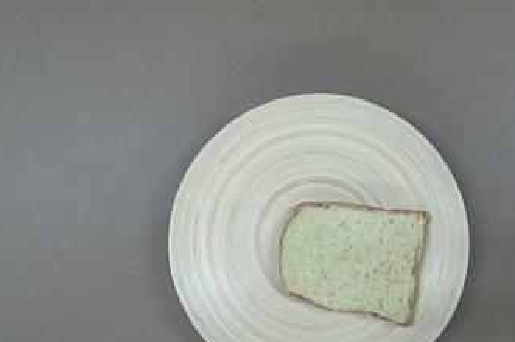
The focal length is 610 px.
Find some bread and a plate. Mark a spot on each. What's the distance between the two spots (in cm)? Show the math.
Bread: pixel (349, 257), depth ≈ 61.0 cm
Plate: pixel (294, 151), depth ≈ 62.2 cm
Difference across the image ≈ 12.1 cm
Depth difference = 62.2 - 61.0 = 1.2 cm
Straight-line distance = √(difference across the image² + depth difference²) = √(12.1² + 1.2²) = 12.2 cm
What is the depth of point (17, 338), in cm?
65.3
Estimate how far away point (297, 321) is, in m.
0.62
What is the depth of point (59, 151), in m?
0.65
